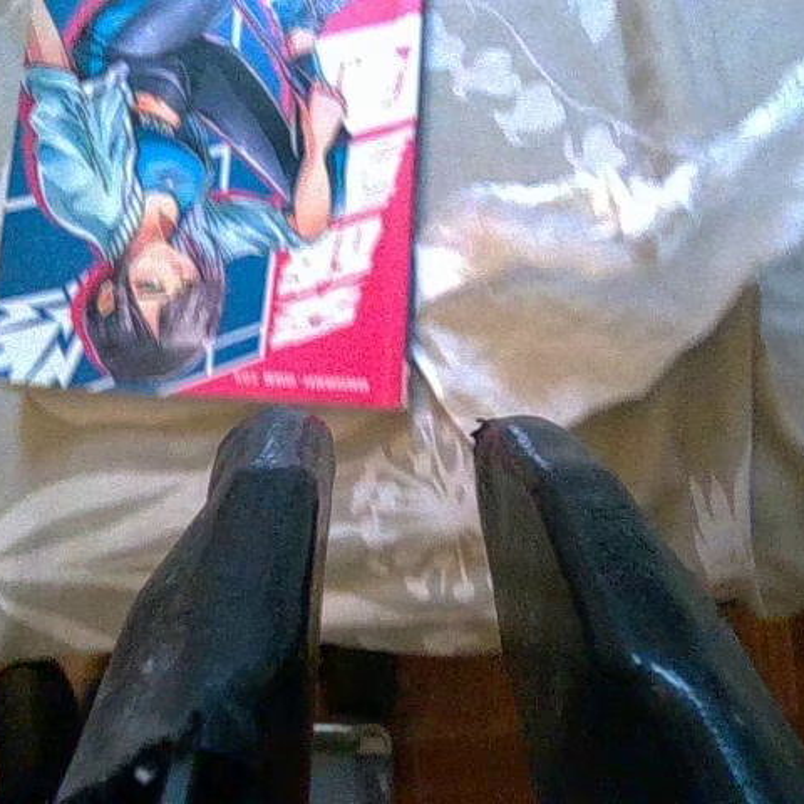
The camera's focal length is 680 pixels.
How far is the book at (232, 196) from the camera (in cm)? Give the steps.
Actual size ≈ 15.8 cm
Edges: (8, 187), (413, 205)
Apparent size = √((413 - 8)² + (205 - 187)²) = 405 px
Distance from the camera = focal length · actual size / apparent size = 680 · 15.8 / 405 = 26.5 cm
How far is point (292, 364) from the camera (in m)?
0.259
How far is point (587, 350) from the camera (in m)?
0.257
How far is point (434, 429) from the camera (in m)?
0.268
